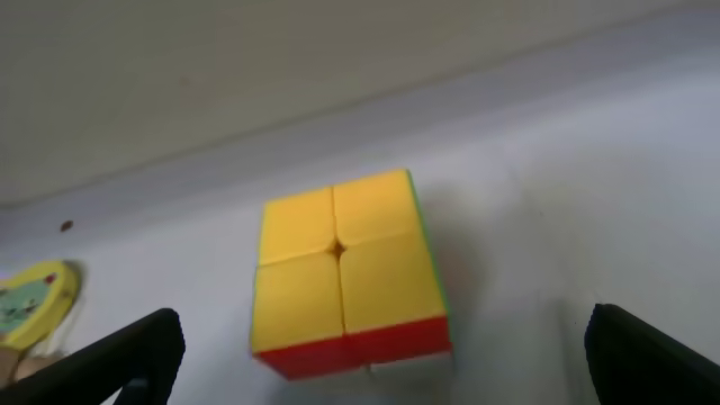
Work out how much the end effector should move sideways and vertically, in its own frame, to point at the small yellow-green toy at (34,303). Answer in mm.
left: 161 mm; down: 54 mm

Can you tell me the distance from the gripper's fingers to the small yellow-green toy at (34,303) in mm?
180 mm

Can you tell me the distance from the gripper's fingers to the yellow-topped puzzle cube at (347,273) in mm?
15 mm

